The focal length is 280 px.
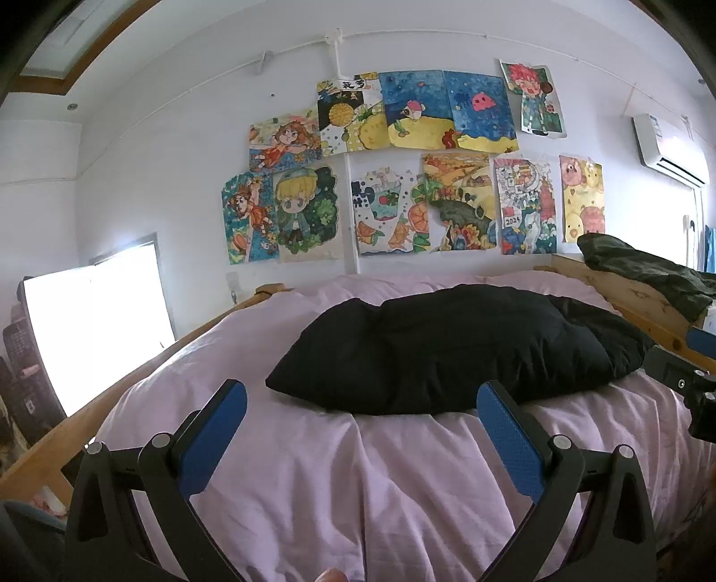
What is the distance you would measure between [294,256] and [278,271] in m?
0.092

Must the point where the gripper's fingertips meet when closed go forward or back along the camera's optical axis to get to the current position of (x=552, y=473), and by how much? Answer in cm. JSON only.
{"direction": "back", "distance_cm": 8.0}

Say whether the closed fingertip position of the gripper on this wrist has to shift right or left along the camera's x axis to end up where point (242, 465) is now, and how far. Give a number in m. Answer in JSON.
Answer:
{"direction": "left", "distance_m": 0.103}

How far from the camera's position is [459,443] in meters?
0.219

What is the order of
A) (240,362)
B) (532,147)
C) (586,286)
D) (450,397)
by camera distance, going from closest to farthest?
(450,397) < (240,362) < (586,286) < (532,147)

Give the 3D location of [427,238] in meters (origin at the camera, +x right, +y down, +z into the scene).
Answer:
(0.251, -0.231, 0.963)

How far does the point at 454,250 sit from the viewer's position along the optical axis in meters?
0.963

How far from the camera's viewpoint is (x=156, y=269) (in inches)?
44.75

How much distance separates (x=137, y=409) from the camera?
0.234 m

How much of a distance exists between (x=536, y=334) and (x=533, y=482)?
0.258 m

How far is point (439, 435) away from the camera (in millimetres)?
230

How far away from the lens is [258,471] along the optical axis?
19.5 cm

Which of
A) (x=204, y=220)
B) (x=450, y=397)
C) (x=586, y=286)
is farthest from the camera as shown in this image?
(x=204, y=220)

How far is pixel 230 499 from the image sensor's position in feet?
0.541

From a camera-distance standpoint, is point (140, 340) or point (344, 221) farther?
point (140, 340)

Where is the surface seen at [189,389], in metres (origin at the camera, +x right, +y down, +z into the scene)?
(-0.211, 0.109, 0.285)

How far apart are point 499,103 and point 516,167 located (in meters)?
0.277

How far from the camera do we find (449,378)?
0.850 ft

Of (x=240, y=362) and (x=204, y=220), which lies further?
(x=204, y=220)

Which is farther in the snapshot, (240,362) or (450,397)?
(240,362)

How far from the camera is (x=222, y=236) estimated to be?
105.4 cm

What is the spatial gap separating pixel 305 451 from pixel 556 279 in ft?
2.736

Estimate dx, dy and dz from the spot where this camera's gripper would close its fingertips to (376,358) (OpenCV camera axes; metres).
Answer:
(0.019, 0.026, 0.159)

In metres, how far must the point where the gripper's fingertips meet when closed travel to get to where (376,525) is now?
0.131

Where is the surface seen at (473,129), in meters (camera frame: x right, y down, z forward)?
(0.427, -0.639, 0.811)

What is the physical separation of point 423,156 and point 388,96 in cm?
28.1

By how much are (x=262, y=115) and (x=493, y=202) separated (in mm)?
986
